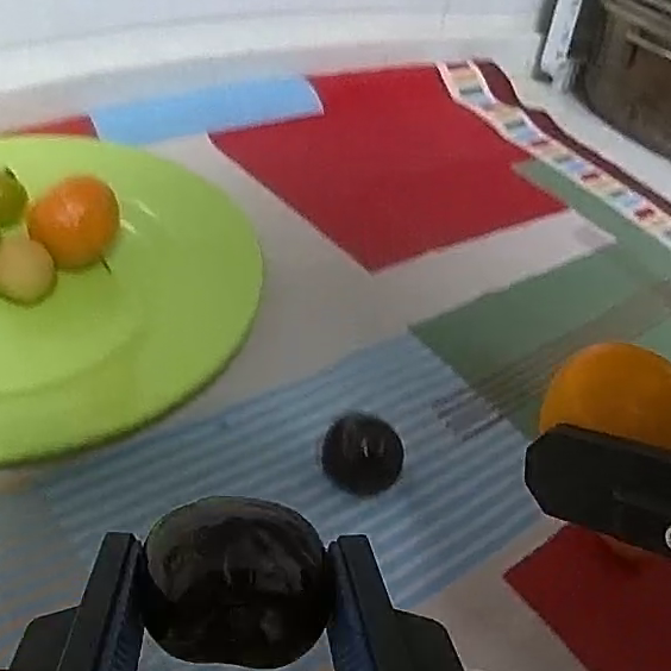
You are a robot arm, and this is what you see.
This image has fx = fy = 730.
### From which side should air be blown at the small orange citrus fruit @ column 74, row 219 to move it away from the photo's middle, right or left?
right

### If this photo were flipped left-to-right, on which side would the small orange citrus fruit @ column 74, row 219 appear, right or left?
right

